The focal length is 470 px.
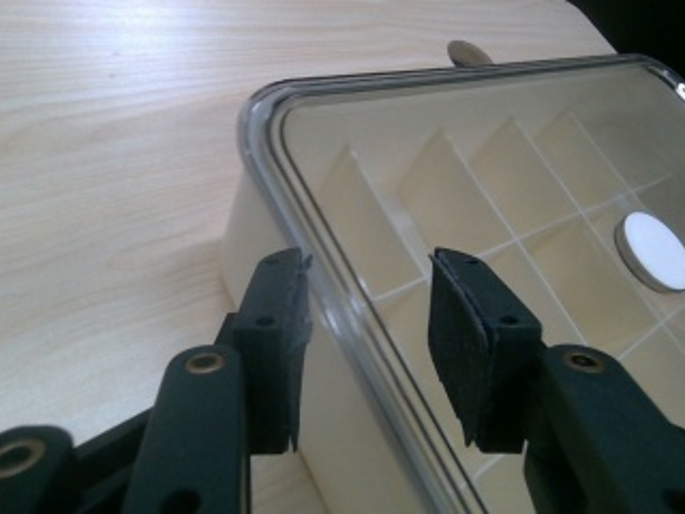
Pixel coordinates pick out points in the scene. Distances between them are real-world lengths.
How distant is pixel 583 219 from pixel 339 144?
0.450 feet

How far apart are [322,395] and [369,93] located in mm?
109

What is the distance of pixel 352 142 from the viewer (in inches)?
7.52

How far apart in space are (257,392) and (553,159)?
279mm

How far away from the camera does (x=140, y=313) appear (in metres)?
0.173

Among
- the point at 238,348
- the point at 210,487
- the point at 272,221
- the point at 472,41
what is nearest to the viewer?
the point at 210,487

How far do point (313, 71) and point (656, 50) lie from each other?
1.514 ft

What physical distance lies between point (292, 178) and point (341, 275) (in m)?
0.032

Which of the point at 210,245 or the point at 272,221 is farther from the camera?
the point at 210,245

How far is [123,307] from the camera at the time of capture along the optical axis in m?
0.172

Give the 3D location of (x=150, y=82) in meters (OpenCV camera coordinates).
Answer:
(-0.096, -0.087, 0.227)

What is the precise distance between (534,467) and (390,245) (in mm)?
118

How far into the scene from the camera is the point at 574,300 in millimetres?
252

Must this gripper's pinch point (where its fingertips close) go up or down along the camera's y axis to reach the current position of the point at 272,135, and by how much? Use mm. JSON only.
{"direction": "up", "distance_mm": 44}

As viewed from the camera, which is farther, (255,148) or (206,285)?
(206,285)

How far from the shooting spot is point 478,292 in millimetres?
84

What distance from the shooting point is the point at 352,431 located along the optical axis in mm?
132

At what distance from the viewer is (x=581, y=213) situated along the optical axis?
23.9 cm

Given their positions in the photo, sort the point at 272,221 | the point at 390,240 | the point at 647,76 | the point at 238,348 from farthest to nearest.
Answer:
1. the point at 647,76
2. the point at 390,240
3. the point at 272,221
4. the point at 238,348

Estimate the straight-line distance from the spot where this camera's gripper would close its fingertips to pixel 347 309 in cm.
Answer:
0.7

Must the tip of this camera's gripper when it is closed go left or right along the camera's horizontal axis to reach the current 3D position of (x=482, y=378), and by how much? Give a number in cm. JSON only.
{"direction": "right", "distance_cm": 1.8}

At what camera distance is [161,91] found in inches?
8.95

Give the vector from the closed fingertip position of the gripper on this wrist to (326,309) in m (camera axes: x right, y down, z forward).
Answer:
(-0.009, 0.006, 0.005)

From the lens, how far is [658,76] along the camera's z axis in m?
0.292

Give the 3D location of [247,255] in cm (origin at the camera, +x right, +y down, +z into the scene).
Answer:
(-3.4, 0.0, 16.4)

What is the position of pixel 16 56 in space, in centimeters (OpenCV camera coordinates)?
(-14.8, -9.0, 20.2)
